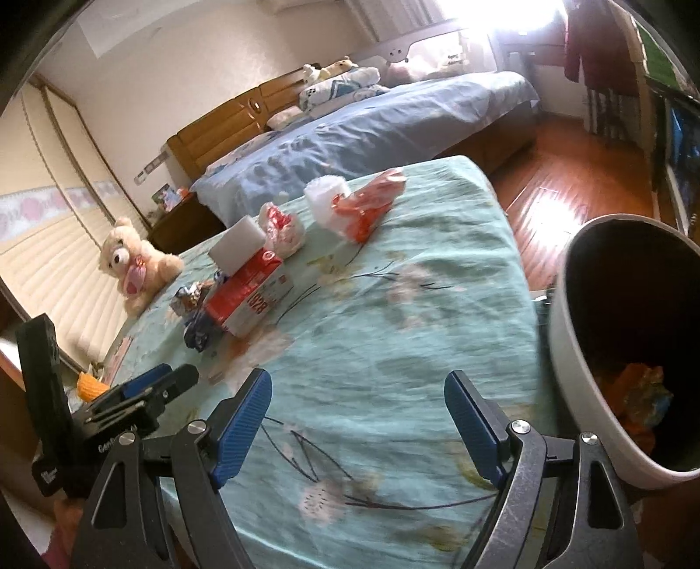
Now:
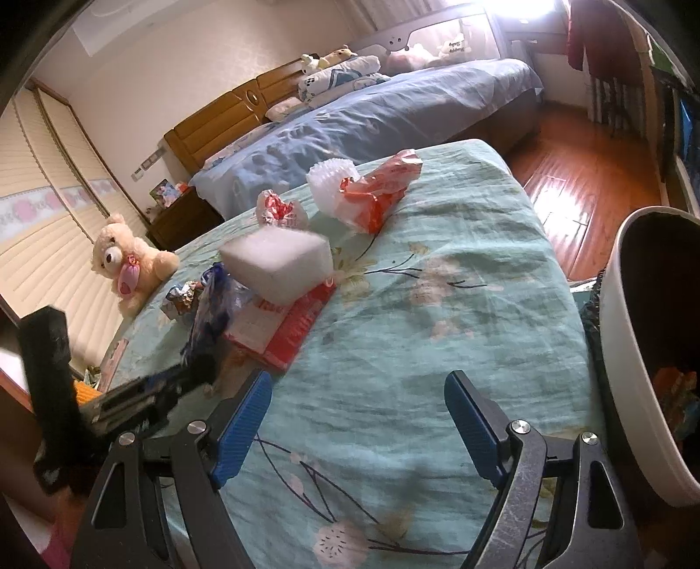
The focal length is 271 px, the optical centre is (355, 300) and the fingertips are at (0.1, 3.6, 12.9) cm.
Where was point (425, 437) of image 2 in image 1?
[394, 408]
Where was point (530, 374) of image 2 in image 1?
[484, 358]
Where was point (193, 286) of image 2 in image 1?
[199, 286]
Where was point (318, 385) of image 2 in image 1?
[309, 369]
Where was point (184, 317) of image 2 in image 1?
[190, 314]
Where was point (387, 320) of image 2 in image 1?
[368, 315]
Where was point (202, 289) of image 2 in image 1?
[208, 289]
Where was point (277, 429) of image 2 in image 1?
[273, 406]
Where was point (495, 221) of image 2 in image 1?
[466, 232]
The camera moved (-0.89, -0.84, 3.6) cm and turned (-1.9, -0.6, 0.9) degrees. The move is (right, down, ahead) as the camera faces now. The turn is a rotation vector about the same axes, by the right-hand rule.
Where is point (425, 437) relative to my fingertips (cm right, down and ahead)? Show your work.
Same point in image 1: (394, 408)
Lens distortion: too large to triangulate
Depth ~ 11.8 cm
Right of the camera ~ 3.4 cm
Down from the camera ~ 6.8 cm
Offset = (right, down, depth) - fingertips = (3.4, 6.8, 11.8) - (0.1, 3.6, 12.9) = (3.3, 3.2, -1.1) cm
Between the fingers? no
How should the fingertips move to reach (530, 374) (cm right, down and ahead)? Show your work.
Same point in image 1: (484, 358)
Lens distortion: too large to triangulate
Depth ~ 11.4 cm
Right of the camera ~ 9.0 cm
Down from the camera ~ 3.8 cm
Offset = (right, down, depth) - fingertips = (9.0, 3.8, 11.4) - (0.1, 3.6, 12.9) = (8.9, 0.2, -1.5) cm
Between the fingers? no
